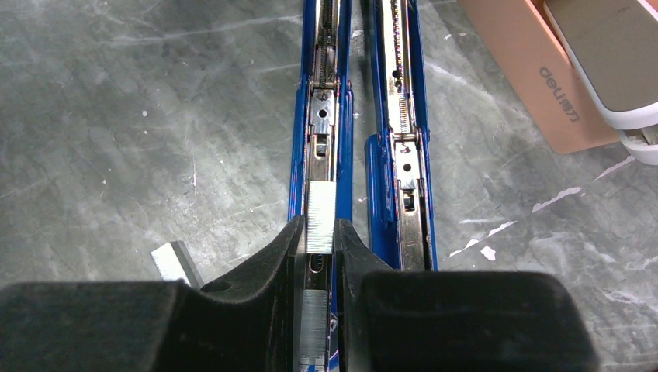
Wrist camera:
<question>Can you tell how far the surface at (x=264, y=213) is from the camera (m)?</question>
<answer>approx. 0.186 meters</answer>
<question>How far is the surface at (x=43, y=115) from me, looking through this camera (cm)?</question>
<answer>approx. 19.1 centimeters</answer>
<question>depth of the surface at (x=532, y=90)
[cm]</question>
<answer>approx. 17.9 centimeters</answer>
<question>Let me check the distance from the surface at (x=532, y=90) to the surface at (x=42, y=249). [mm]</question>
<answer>approx. 282 millimeters</answer>
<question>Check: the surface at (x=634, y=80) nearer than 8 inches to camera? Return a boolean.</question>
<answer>true</answer>
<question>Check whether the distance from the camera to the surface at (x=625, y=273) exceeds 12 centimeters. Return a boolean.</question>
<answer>true</answer>
